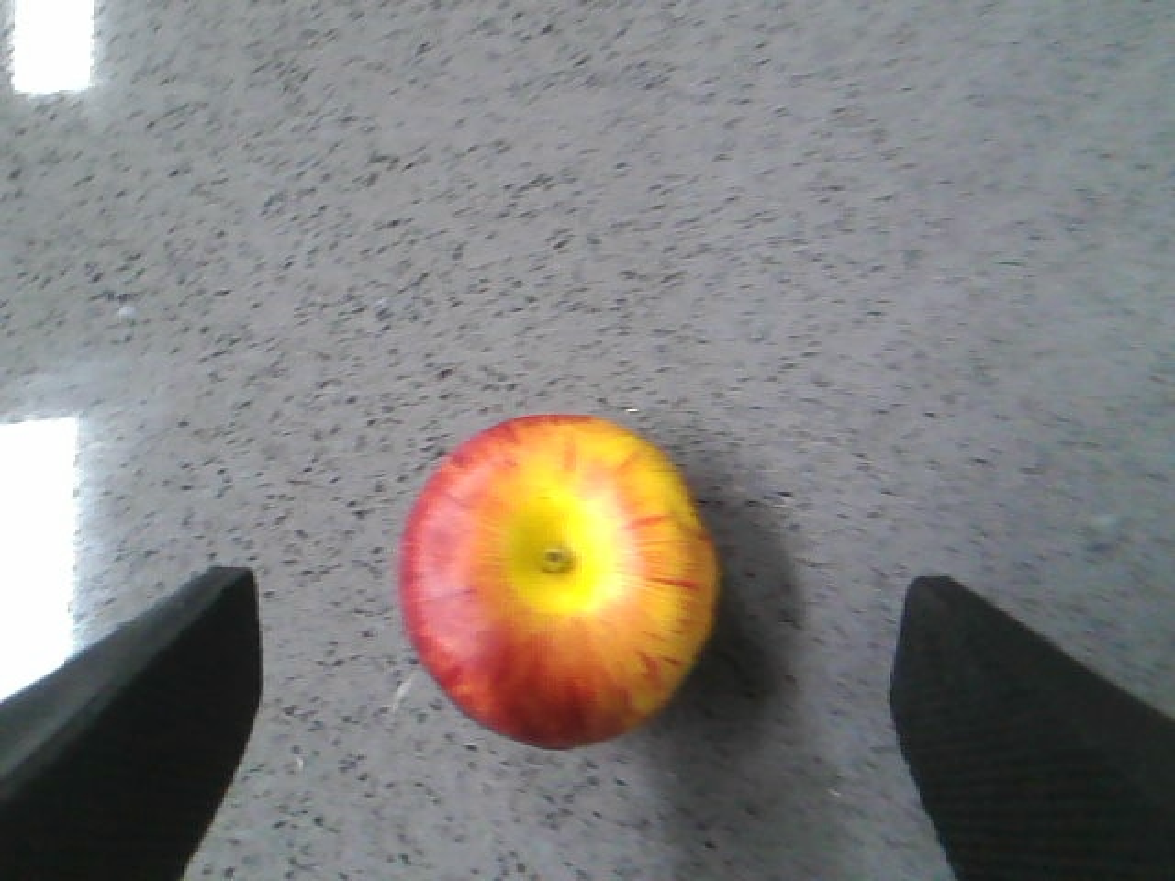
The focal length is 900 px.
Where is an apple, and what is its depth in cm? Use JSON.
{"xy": [560, 560], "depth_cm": 18.5}
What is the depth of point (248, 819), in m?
0.225
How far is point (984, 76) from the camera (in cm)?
29.5
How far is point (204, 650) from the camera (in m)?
0.100
